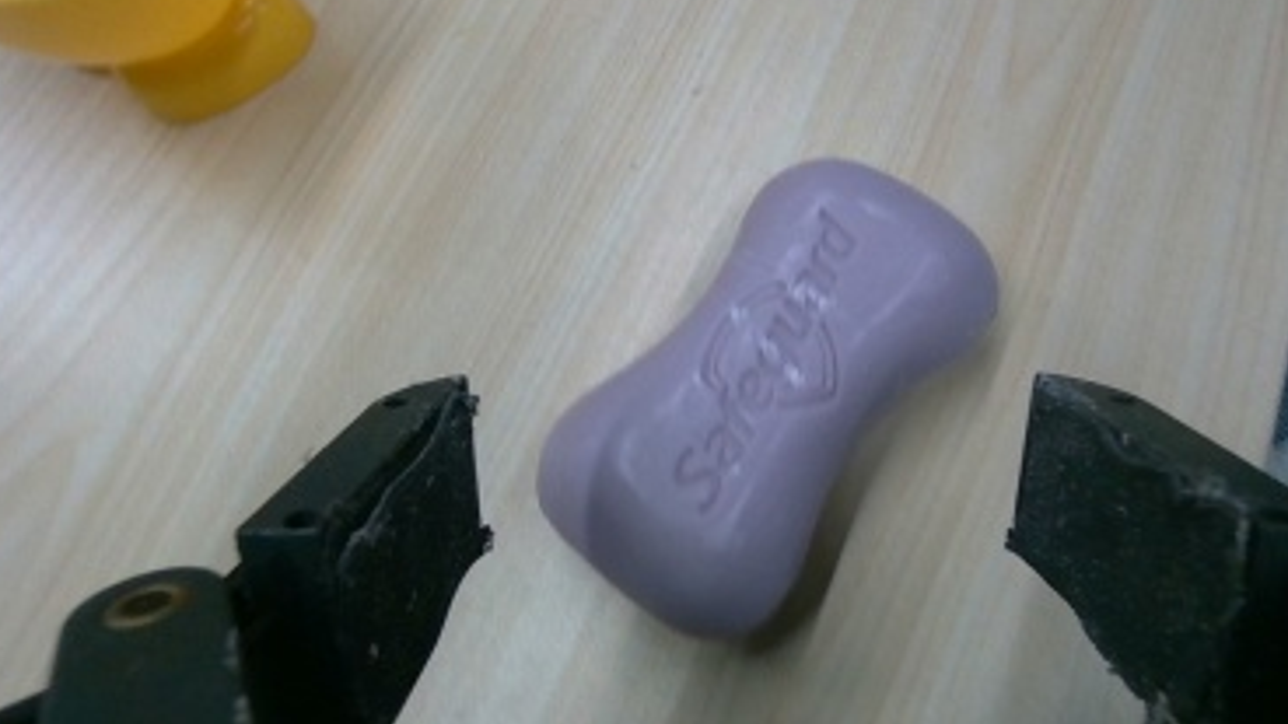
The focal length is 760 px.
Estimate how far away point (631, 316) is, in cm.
16.9
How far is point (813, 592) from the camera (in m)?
0.144
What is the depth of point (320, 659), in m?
0.065
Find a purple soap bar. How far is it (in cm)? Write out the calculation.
Location: (698, 452)
Opposite edges: (616, 582), (911, 191)
Size in pixels = √((911 - 616)² + (582 - 191)²) = 490 px
Real size ≈ 8.4 cm
Distance = focal length × real size / size in pixels = 760 × 8.4 / 490 = 13.0 cm
